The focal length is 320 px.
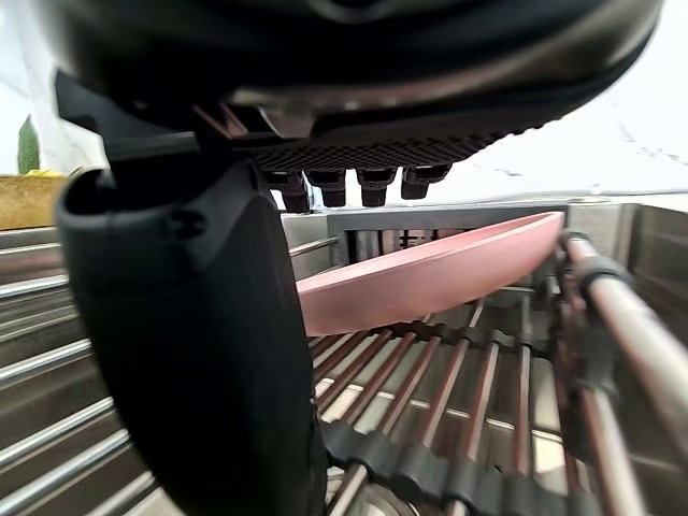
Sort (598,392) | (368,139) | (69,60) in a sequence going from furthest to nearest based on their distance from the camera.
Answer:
(598,392), (368,139), (69,60)

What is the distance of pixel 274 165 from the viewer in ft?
0.251

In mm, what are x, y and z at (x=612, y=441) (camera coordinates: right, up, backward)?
(90, -62, -110)

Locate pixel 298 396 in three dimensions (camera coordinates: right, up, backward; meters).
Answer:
(-0.012, -0.030, -0.072)

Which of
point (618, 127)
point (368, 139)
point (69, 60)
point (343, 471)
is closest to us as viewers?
point (69, 60)

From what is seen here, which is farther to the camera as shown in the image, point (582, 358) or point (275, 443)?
point (582, 358)

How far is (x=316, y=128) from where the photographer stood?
6.1cm

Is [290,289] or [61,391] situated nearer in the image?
[290,289]

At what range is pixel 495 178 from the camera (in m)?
0.413

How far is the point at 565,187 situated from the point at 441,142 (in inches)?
15.32

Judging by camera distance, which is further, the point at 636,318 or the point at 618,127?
the point at 618,127

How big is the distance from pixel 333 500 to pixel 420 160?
0.362 ft

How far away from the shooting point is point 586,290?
0.087 meters

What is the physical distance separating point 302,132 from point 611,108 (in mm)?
431

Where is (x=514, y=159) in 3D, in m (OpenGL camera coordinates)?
(0.201, 0.126, -0.399)

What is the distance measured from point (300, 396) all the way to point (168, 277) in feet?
0.137

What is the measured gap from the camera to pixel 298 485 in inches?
2.85

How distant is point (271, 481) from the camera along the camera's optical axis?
0.211 ft

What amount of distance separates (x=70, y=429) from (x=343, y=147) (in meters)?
0.174

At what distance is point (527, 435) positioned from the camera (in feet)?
0.591

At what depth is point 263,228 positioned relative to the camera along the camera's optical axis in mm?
63

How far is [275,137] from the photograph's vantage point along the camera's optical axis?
0.064 m

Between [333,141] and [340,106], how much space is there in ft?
0.040
